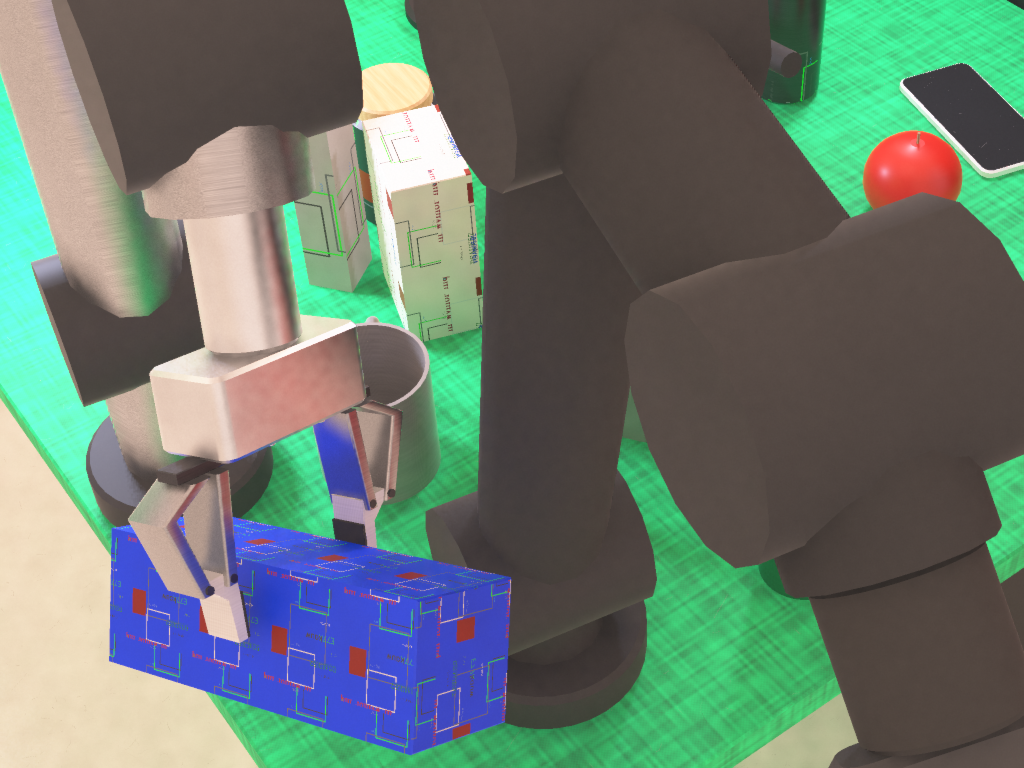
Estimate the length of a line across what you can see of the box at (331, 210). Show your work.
Physical size ≈ 5.8 cm
Opposite edges: (297, 216), (364, 206)
Size in pixels = √((364 - 297)² + (216 - 206)²) = 68 px
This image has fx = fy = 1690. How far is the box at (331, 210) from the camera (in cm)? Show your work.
Distance from the camera = focal length · physical size / size in pixels = 1690 · 5.8 / 68 = 144.1 cm
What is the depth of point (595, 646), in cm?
110.6
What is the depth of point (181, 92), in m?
0.72
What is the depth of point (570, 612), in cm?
104.3
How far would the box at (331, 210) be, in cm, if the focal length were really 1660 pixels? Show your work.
Distance from the camera = focal length · physical size / size in pixels = 1660 · 5.8 / 68 = 141.6 cm
